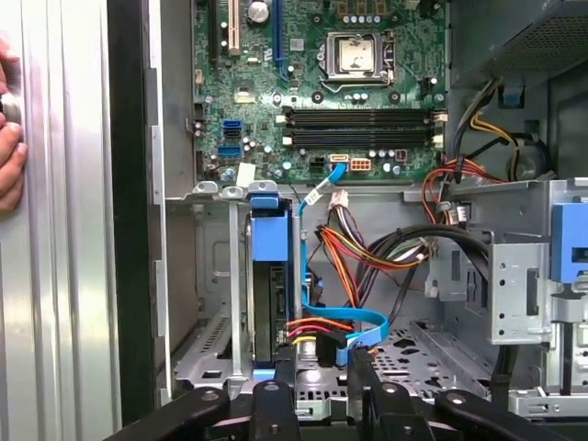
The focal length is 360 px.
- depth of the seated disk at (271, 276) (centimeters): 23
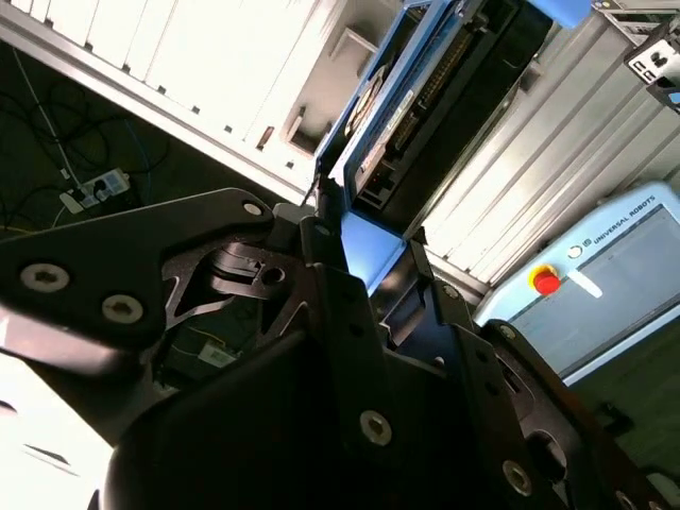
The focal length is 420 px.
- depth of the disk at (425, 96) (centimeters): 13
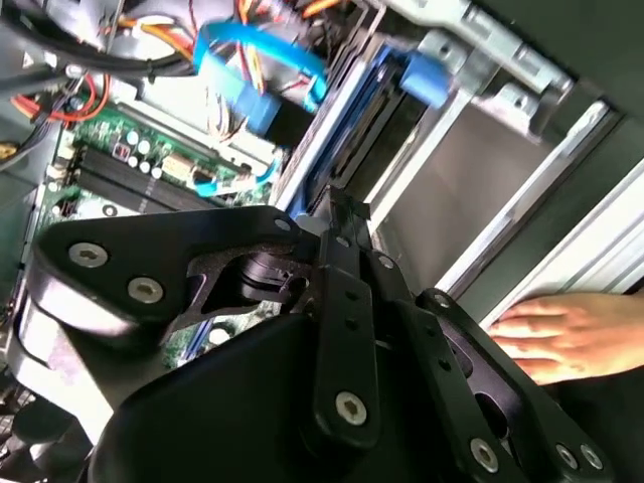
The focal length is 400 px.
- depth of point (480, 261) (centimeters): 17
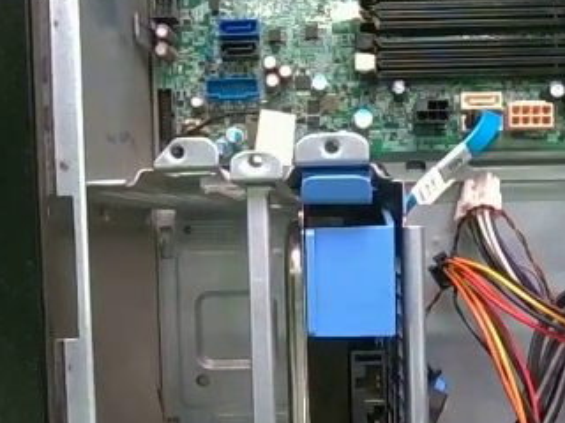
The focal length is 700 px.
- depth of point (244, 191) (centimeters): 18
